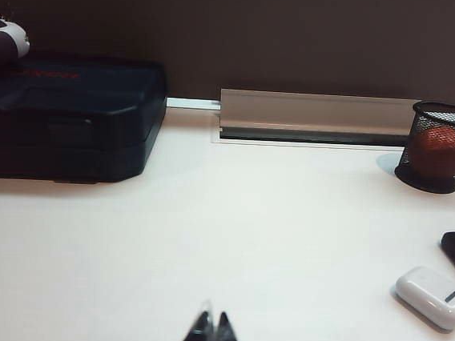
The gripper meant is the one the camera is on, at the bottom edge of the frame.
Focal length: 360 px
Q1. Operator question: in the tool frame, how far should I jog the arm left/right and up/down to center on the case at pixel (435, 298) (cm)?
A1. Right: 15.6 centimetres and down: 14.2 centimetres

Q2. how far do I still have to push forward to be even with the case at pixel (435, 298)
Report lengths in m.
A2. 0.145 metres

